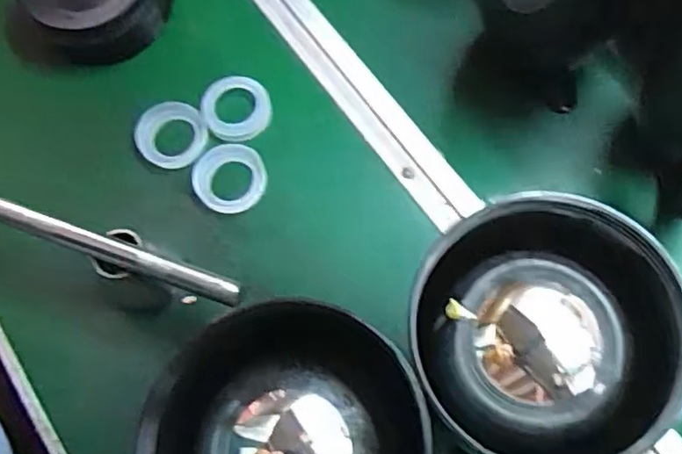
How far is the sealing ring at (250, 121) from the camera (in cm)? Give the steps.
Edge pixels: (199, 108), (272, 108)
Real span ≈ 6.2 cm
Span in pixels = 272 - 199 = 73 px
Focal length ≈ 620 px
Distance = focal length * real span / span in pixels = 620 * 6.2 / 73 = 52.7 cm
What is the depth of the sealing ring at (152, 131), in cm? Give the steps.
Edge pixels: (133, 135), (209, 135)
Real span ≈ 6.4 cm
Span in pixels = 209 - 133 = 76 px
Distance = focal length * real span / span in pixels = 620 * 6.4 / 76 = 52.2 cm
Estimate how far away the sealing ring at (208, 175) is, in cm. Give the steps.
Edge pixels: (190, 178), (268, 178)
Real span ≈ 6.4 cm
Span in pixels = 268 - 190 = 78 px
Distance = focal length * real span / span in pixels = 620 * 6.4 / 78 = 50.9 cm
